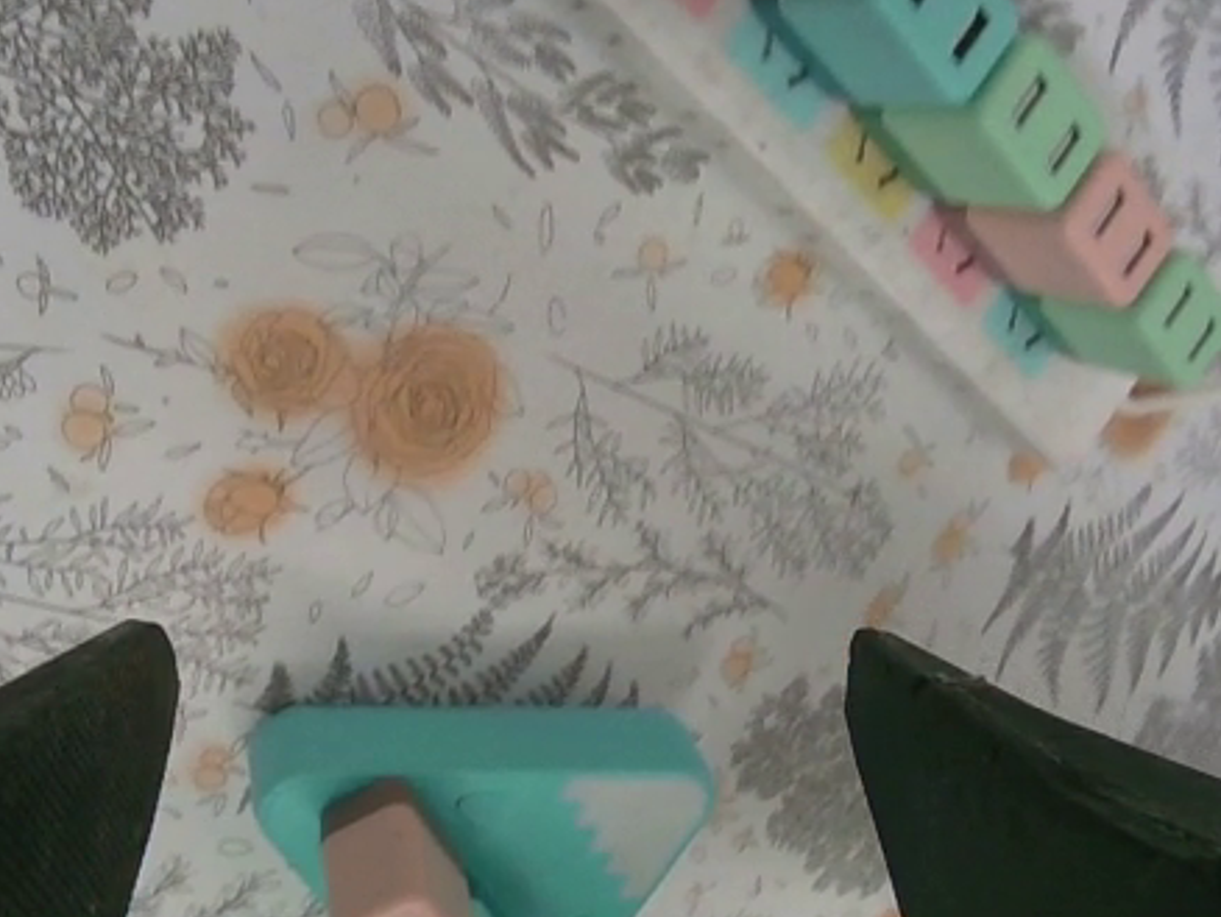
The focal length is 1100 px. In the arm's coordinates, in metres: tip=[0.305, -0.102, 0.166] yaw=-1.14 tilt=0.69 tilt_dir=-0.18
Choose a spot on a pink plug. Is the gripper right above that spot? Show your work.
Pink plug: pixel (400, 896)
Going straight down, the gripper lands at: (254, 413)
Gap right in the image: about 0.011 m
Gap up in the image: about -0.104 m
Image right, in the arm's axes = (cos(yaw), sin(yaw)) = (cos(-1.14), sin(-1.14)) = (0.418, -0.909)
Image up, in the arm's axes = (-sin(yaw), cos(yaw)) = (0.909, 0.418)
Move = gap right * image right + gap up * image up = 0.011 * (0.418, -0.909) + (-0.104) * (0.909, 0.418) = (-0.090, -0.053) m
Goal = tip + move = (0.305, -0.102) + (-0.090, -0.053) = (0.215, -0.155) m
Distance to move = sqrt((-0.090)^2 + (-0.053)^2) = 0.104 m
Lined up (within 0.02 m)? 0.104 >= 0.02, so no
